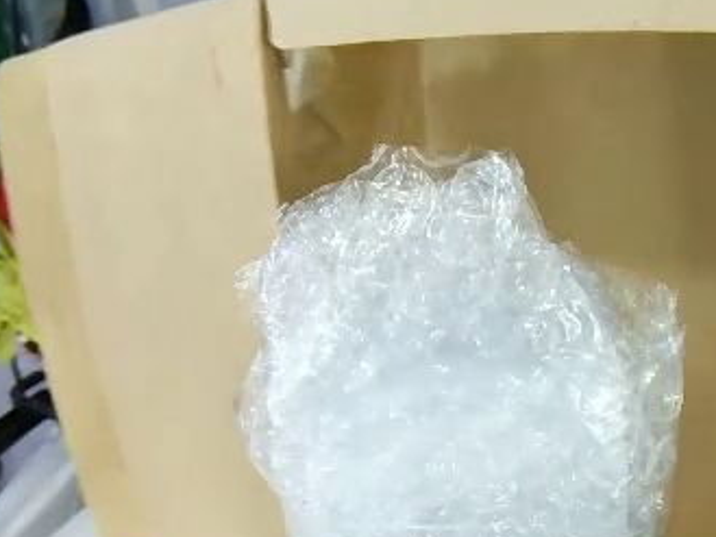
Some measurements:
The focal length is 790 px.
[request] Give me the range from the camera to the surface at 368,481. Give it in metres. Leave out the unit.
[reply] 0.105
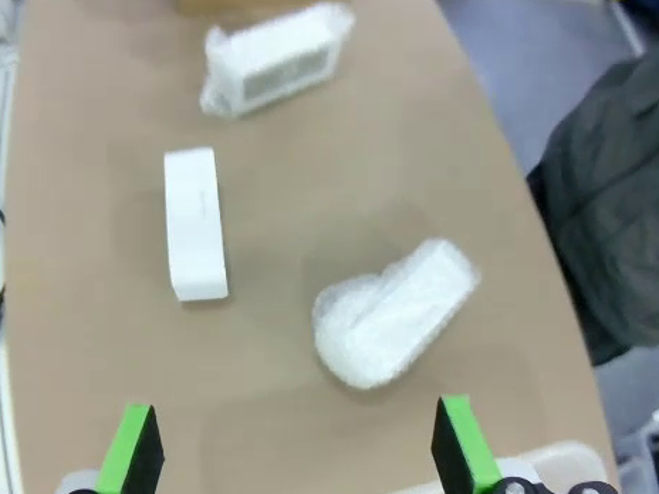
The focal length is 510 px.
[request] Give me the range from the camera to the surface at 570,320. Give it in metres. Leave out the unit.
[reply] 0.535
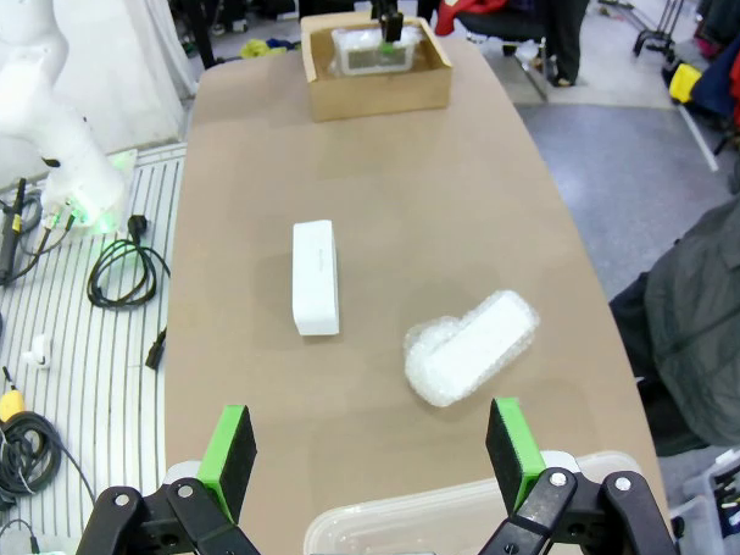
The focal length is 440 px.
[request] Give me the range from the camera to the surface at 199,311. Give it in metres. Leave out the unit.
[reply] 0.563
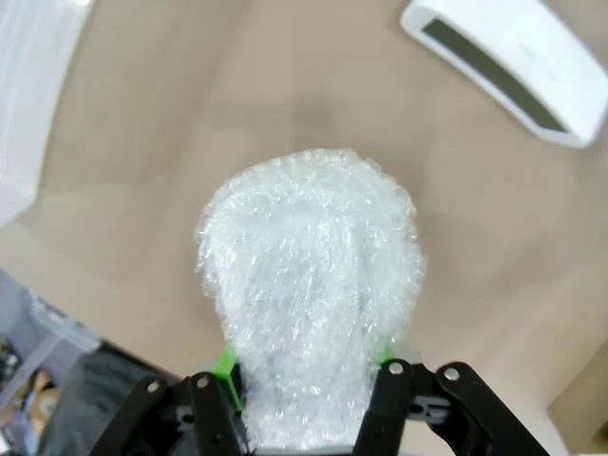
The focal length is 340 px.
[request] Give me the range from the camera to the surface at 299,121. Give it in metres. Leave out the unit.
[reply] 0.226
